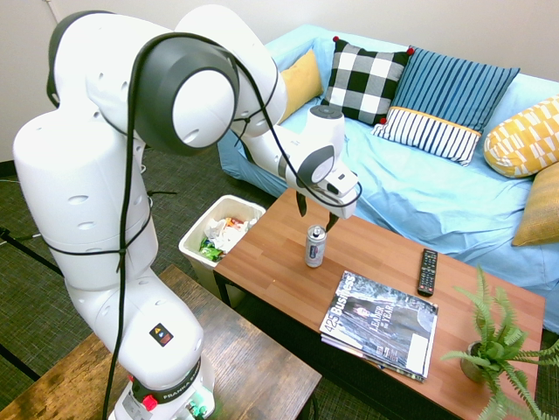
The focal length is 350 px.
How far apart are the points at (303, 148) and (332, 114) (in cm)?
9.5
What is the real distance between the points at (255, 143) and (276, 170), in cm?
6.9
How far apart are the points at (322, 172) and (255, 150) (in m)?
0.145
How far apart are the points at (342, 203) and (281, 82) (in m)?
0.385
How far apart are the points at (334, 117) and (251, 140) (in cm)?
17.0
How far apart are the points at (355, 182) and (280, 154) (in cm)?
20.6
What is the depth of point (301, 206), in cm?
94.6
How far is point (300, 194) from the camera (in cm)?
91.6
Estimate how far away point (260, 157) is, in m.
0.713
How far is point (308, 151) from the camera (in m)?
0.663
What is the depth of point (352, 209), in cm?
81.7
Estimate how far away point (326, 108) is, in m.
0.709
